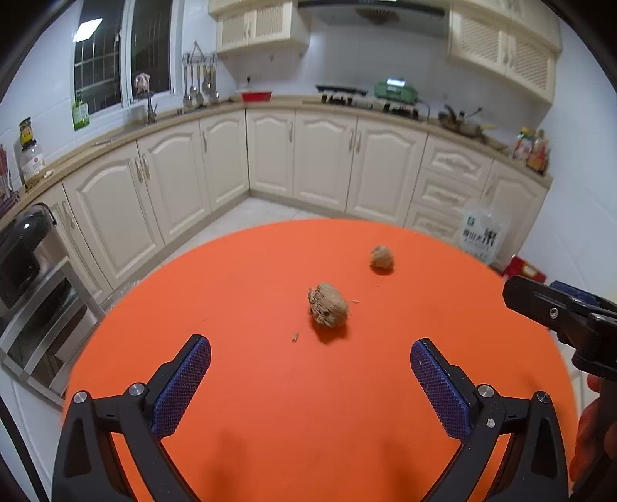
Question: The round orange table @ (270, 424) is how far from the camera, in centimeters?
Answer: around 16.3 centimeters

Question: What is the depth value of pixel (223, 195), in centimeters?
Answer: around 165.0 centimeters

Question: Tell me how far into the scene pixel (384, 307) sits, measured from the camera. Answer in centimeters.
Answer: around 26.0 centimeters

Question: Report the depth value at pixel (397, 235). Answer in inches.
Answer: around 14.6 inches

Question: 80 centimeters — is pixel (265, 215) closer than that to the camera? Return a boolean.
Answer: false

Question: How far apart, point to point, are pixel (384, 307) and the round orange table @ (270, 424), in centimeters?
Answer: around 17.0 centimeters

